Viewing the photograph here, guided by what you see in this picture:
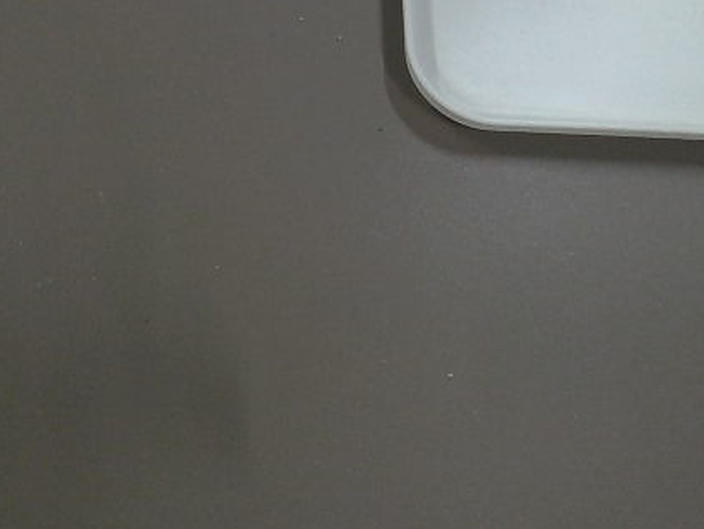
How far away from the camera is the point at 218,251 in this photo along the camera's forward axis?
286 millimetres

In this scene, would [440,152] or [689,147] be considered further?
[689,147]

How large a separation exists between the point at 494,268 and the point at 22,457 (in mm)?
179

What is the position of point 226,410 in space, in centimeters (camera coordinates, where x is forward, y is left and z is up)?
(27.0, 4.3, -5.0)

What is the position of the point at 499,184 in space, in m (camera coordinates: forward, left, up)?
(0.314, -0.059, 0.032)

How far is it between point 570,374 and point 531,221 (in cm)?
6.1

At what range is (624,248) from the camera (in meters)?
0.315

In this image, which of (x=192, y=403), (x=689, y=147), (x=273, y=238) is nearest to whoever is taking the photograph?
(x=192, y=403)

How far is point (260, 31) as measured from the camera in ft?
1.037

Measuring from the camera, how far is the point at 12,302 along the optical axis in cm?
26.9

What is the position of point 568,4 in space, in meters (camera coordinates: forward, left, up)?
(0.346, -0.097, 0.116)

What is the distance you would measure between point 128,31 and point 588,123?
0.189 meters

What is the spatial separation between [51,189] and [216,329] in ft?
0.260

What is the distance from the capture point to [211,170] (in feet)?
0.967

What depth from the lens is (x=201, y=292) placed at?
0.281m

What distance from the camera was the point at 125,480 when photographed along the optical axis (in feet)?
0.847

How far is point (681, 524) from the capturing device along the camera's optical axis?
286mm

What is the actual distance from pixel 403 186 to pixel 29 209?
0.139 metres

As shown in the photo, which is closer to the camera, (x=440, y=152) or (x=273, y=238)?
(x=273, y=238)

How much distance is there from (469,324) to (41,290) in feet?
0.504

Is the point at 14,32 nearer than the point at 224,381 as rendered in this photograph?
No

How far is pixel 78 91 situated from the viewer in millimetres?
295

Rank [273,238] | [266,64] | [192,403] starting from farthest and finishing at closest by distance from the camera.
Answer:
[266,64]
[273,238]
[192,403]
